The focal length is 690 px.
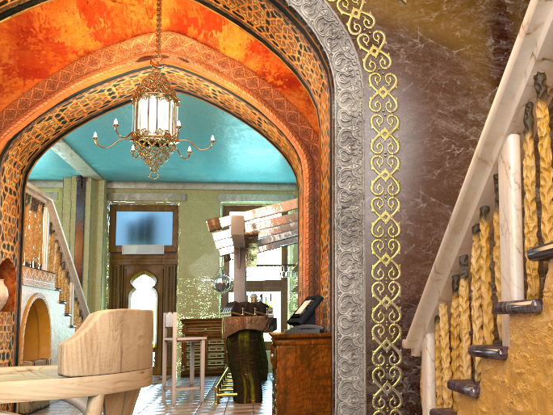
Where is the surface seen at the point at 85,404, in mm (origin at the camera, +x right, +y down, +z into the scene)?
(-598, 636, 2307)

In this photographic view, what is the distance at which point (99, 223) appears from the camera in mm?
16105

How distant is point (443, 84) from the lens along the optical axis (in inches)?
225

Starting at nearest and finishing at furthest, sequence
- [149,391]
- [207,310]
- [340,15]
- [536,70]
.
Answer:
[536,70] < [340,15] < [149,391] < [207,310]

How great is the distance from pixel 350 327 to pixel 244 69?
15.3ft

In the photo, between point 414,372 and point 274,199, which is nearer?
point 414,372

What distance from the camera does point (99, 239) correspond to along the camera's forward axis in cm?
1605

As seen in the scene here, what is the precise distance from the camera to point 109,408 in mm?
1853

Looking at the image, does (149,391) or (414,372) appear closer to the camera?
(414,372)

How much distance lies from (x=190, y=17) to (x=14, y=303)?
420 cm

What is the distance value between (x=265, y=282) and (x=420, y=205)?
11153mm

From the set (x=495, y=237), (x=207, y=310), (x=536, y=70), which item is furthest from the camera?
(x=207, y=310)

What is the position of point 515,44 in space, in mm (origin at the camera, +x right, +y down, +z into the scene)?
(930, -648, 2664)

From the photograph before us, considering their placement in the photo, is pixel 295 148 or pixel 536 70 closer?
pixel 536 70

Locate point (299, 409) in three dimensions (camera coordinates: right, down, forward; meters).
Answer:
(0.20, 1.58, 5.32)

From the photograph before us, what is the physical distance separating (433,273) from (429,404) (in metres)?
0.93

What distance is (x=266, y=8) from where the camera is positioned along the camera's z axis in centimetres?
610

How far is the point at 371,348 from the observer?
17.5 ft

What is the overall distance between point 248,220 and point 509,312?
7.45 metres

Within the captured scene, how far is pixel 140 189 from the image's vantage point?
16.6 metres

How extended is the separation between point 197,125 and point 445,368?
873 cm

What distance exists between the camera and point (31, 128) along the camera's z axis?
29.8 ft

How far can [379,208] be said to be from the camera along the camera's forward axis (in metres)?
5.51
